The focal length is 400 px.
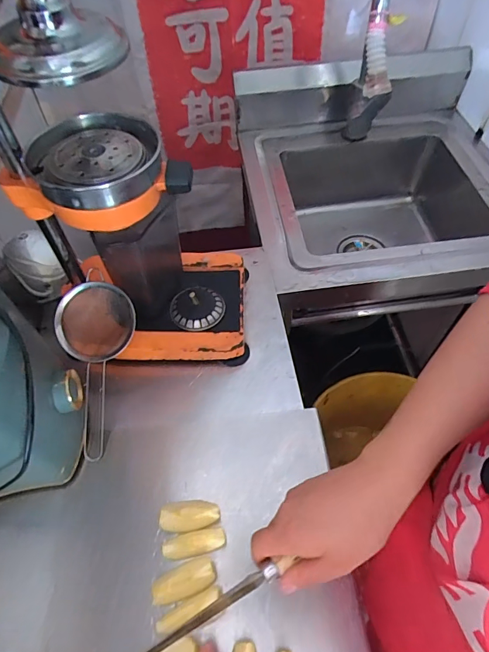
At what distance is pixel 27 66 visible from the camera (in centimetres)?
29.9

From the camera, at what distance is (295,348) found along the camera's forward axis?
3.680 ft

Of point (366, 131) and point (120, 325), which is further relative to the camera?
point (366, 131)

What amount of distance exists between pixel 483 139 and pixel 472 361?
0.751m

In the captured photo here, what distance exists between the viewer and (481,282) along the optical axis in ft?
2.278

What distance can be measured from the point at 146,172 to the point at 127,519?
0.355 meters

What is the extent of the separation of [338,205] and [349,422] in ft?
2.142

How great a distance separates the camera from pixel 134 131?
0.419 meters

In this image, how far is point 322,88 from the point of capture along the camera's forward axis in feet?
2.835

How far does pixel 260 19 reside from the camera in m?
0.957

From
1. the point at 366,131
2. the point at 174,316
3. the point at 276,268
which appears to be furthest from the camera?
the point at 366,131

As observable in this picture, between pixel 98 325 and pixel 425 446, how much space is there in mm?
413

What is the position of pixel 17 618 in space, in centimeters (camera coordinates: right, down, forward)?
(-22.3, 28.8, 39.6)

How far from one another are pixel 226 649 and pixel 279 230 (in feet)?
1.921

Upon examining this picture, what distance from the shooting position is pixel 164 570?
0.404 m

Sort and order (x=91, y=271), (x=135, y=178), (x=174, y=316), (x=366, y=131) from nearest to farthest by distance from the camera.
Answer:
1. (x=135, y=178)
2. (x=91, y=271)
3. (x=174, y=316)
4. (x=366, y=131)

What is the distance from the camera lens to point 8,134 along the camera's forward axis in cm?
37.4

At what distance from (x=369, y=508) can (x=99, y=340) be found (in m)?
0.381

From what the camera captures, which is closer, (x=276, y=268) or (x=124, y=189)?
(x=124, y=189)

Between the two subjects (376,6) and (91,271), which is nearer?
(91,271)

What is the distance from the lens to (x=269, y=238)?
0.690m

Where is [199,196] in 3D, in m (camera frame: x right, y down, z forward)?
(-0.141, -0.402, 1.247)

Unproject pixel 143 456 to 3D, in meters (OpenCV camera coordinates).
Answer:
(-0.118, 0.153, 0.472)
